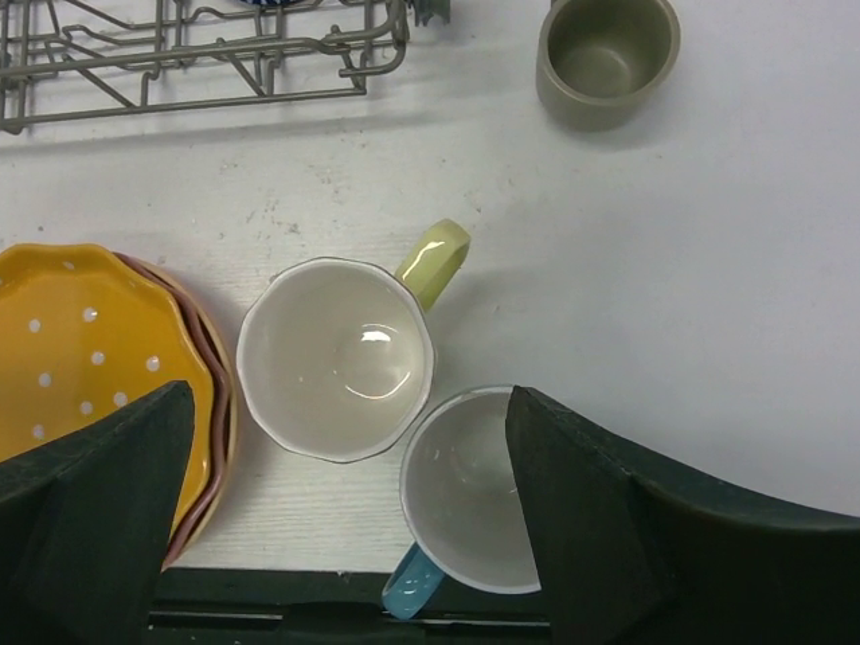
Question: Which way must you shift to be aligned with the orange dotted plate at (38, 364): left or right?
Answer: Left

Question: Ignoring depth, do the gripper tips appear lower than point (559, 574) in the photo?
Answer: No

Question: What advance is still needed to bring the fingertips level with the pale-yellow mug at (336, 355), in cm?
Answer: 7.4 cm

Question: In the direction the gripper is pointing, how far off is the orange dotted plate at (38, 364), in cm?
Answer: 11.4 cm

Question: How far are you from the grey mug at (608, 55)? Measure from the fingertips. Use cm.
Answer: 28.2 cm

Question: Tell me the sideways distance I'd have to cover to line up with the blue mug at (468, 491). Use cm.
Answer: Right 4.9 cm

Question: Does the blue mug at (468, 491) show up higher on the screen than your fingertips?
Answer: No

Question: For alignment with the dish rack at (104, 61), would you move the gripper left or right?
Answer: Left

